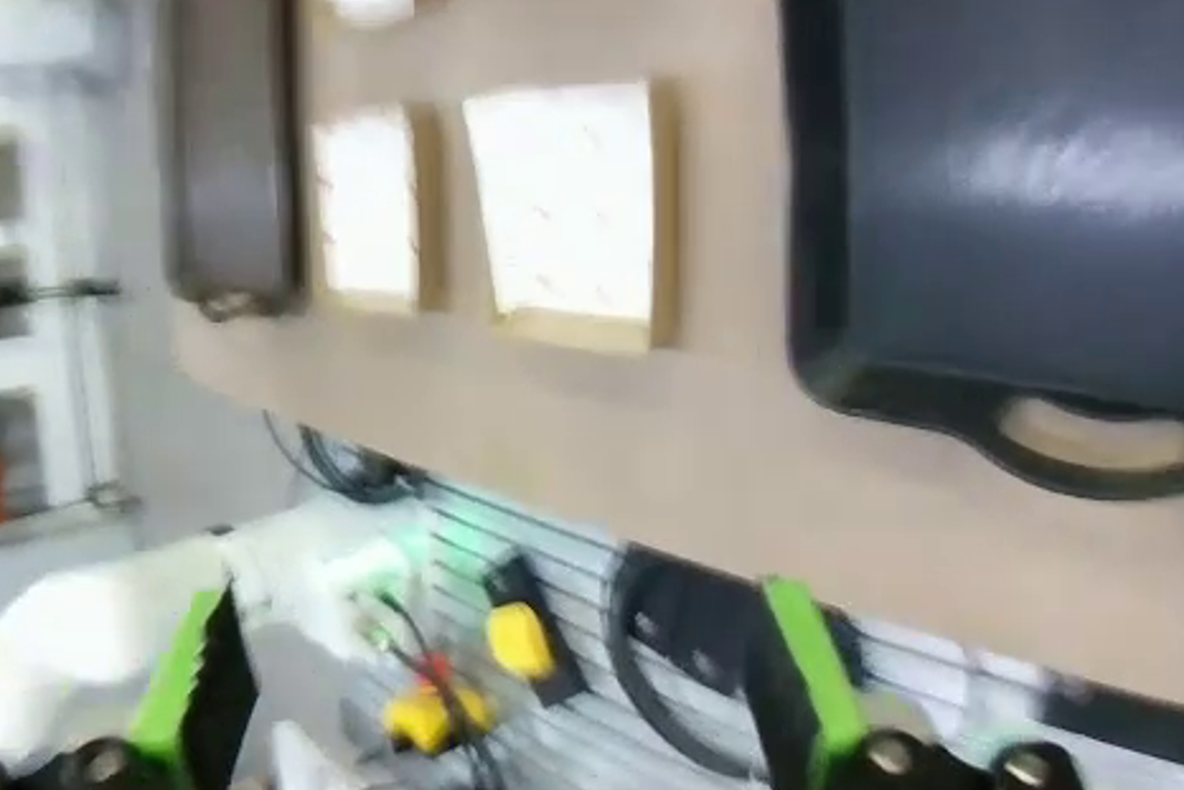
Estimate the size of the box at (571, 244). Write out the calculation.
True size ≈ 14.2 cm
Edge pixels: (571, 87), (571, 344)
Apparent size = 344 − 87 = 257 px
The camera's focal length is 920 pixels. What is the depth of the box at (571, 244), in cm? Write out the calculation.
Depth = focal length × true size ÷ apparent size = 920 × 14.2 ÷ 257 = 50.8 cm
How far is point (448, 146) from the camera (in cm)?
60.4
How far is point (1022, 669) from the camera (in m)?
0.460
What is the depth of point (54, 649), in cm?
72.3
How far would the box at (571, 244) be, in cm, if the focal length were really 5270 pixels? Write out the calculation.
Depth = focal length × true size ÷ apparent size = 5270 × 14.2 ÷ 257 = 291.2 cm
